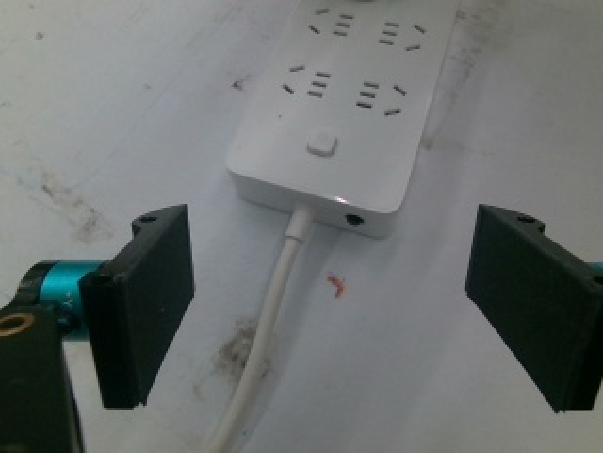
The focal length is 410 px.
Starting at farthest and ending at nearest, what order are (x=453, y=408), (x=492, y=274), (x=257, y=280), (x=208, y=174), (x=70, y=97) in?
(x=70, y=97)
(x=208, y=174)
(x=257, y=280)
(x=453, y=408)
(x=492, y=274)

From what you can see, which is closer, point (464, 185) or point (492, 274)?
point (492, 274)

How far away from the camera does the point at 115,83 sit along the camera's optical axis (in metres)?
0.258

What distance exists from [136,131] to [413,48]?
164 millimetres

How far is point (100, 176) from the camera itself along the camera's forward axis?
0.764ft

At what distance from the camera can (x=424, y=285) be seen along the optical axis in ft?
0.638

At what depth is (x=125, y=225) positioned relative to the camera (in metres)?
0.219

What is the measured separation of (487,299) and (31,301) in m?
0.107

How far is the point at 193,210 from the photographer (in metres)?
0.220

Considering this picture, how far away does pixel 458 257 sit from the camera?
0.198 metres

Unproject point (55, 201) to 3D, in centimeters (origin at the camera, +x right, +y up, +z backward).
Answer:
(-14.0, 1.4, -22.9)

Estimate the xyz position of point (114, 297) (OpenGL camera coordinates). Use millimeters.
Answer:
(-33, -13, -72)

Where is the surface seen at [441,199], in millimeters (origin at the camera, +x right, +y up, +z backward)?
(72, 14, -210)

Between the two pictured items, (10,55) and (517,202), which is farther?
(10,55)

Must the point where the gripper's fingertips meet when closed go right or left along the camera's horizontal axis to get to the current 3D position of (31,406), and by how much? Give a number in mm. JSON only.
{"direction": "left", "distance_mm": 41}

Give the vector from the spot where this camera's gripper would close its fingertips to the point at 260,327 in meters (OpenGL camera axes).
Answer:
(-0.026, -0.038, -0.072)

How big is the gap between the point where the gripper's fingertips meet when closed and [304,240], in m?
0.079

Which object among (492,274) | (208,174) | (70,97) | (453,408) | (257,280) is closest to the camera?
(492,274)

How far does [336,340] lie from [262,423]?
48 mm

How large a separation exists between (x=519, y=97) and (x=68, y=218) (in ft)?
0.853

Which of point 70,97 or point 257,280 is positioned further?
point 70,97

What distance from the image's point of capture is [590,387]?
7.6 centimetres

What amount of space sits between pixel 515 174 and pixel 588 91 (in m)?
0.070

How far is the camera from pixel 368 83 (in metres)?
0.205

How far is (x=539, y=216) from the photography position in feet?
0.666

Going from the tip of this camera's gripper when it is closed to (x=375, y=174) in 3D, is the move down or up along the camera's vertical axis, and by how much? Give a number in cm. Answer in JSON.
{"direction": "up", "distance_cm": 3.1}

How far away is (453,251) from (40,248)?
0.216m
